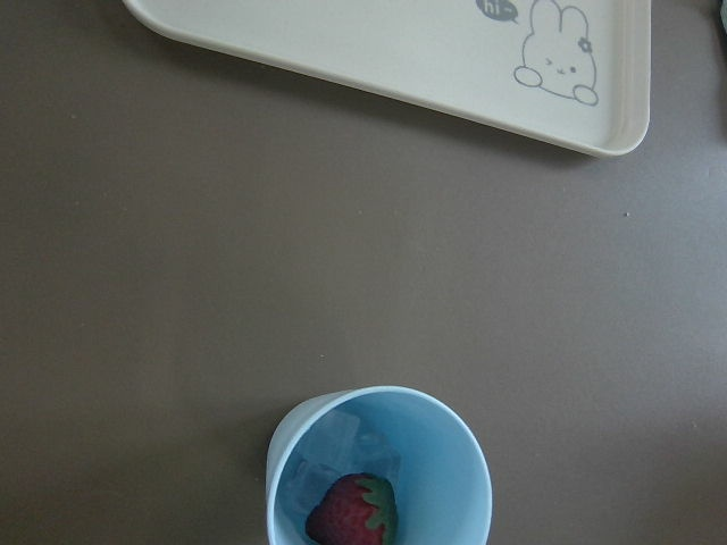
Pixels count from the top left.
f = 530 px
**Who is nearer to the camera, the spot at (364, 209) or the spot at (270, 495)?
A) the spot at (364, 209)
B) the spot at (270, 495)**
B

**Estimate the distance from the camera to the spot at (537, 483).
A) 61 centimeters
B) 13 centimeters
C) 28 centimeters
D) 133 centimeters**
C

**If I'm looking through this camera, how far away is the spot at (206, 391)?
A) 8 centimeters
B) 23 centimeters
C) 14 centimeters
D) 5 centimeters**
B

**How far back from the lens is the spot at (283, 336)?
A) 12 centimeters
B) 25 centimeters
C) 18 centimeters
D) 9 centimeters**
B

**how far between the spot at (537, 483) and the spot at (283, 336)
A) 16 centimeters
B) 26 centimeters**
A

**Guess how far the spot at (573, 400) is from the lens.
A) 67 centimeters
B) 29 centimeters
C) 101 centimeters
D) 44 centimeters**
B

